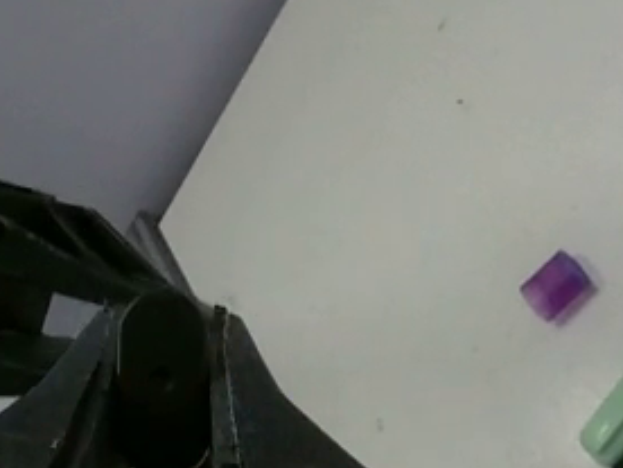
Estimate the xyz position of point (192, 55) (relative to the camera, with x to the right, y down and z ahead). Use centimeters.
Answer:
(-11.7, -17.5, 86.1)

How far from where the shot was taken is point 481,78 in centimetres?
59.7

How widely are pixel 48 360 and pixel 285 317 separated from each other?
0.41m

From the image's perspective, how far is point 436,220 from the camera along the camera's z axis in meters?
0.59

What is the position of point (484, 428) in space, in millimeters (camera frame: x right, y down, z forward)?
(95, 108, 512)

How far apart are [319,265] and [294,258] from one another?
3.3 centimetres

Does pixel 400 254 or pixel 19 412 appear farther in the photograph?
pixel 400 254

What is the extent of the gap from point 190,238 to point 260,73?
0.17m

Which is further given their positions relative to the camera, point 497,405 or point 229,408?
point 497,405

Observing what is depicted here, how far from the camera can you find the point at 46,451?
8.4cm

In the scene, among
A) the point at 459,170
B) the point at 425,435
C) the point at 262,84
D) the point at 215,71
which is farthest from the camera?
the point at 215,71

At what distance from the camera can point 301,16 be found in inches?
31.51

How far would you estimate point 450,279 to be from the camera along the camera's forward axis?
0.57 metres

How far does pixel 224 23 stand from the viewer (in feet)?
2.81

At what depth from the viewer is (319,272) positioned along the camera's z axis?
67.0cm

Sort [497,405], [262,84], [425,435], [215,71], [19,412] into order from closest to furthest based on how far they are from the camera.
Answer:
[19,412], [497,405], [425,435], [262,84], [215,71]

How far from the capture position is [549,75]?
551 millimetres

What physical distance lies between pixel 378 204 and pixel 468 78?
0.11 m

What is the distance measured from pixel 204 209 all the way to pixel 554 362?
42.5 cm

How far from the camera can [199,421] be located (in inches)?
4.34

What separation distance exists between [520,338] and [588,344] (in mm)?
43

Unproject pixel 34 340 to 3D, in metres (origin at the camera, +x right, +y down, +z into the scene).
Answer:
(-0.096, 0.037, 0.300)

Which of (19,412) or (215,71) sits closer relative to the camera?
(19,412)
